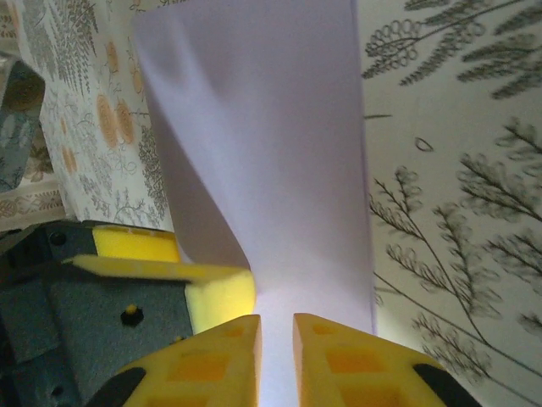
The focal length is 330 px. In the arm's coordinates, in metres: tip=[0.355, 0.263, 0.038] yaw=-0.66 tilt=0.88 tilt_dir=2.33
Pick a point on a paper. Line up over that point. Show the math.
Paper: pixel (252, 86)
Where the gripper would land: (333, 296)
Offset right in the picture ≈ -0.034 m
Offset up in the picture ≈ 0.066 m
Picture right, in the arm's axes = (cos(yaw), sin(yaw)) = (cos(-0.66), sin(-0.66)) = (0.790, -0.613)
Picture up, in the arm's axes = (-sin(yaw), cos(yaw)) = (0.613, 0.790)
Move = offset right × picture right + offset up × picture up = -0.034 × (0.790, -0.613) + 0.066 × (0.613, 0.790) = (0.014, 0.073) m
Goal = tip + move = (0.355, 0.263) + (0.014, 0.073) = (0.369, 0.336) m
Distance to move = √(0.014² + 0.073²) = 0.074 m
Lined up to begin with (within 0.02 m)? 0.074 ≥ 0.02, so no
